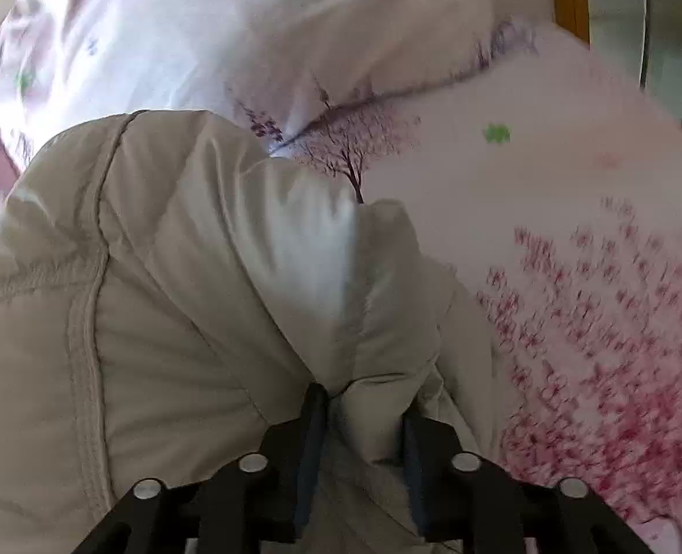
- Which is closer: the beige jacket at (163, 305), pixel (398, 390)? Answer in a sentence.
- Between the beige jacket at (163, 305) and pixel (398, 390), the one more in the foreground is pixel (398, 390).
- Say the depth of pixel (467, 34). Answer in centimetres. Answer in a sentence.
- In camera coordinates, pixel (467, 34) has a depth of 24.2 centimetres.
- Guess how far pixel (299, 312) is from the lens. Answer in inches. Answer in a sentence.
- In camera coordinates, pixel (299, 312) has a depth of 4.5 inches.
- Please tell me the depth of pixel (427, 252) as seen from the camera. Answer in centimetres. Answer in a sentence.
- The camera sees pixel (427, 252) at a depth of 20.2 centimetres.
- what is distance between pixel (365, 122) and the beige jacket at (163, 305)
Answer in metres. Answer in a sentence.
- The straight-line distance between pixel (365, 122) and the beige jacket at (163, 305) is 0.226 metres.
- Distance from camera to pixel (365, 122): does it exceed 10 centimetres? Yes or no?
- Yes.
